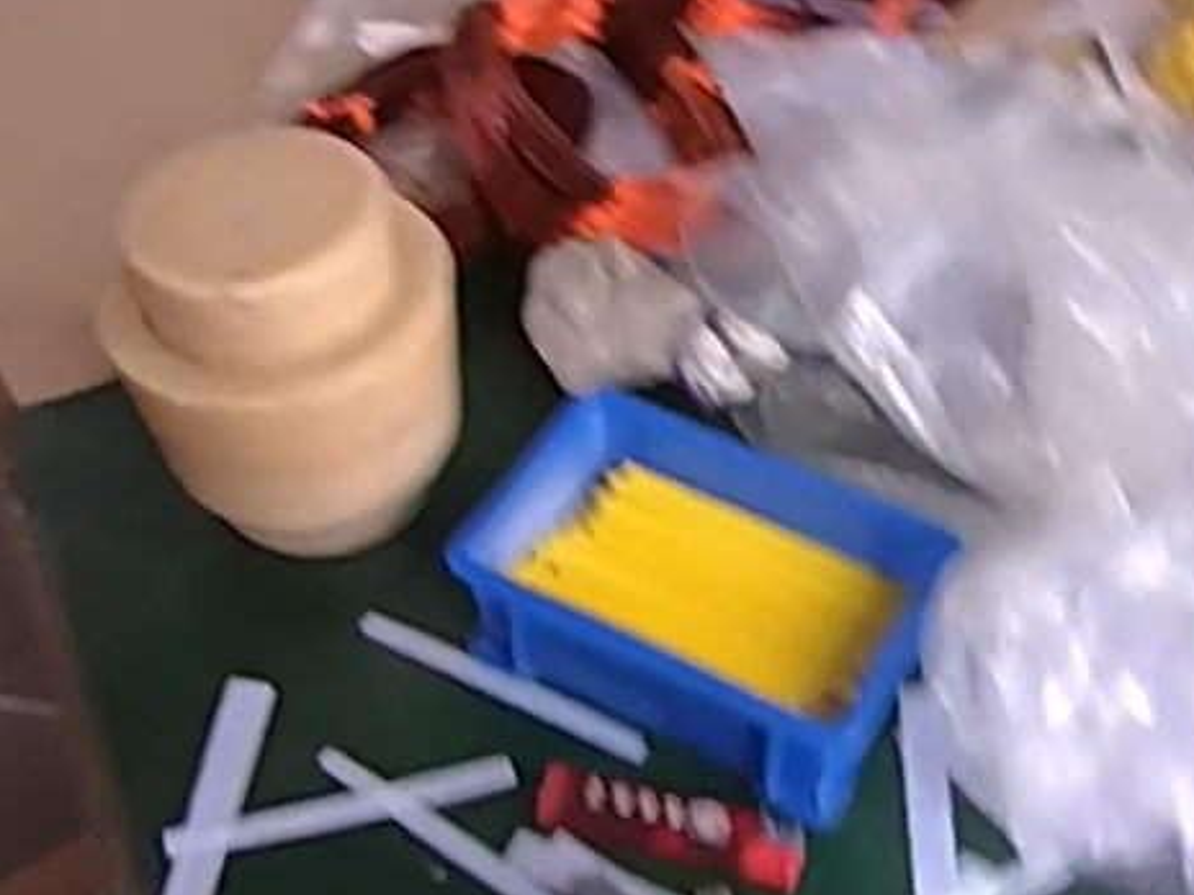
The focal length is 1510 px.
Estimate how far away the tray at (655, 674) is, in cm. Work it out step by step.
Edges: (473, 507), (895, 711)
True size ≈ 15.7 cm
Apparent size = √((895 − 473)² + (711 − 507)²) = 469 px
Distance = focal length × true size / apparent size = 1510 × 15.7 / 469 = 50.5 cm
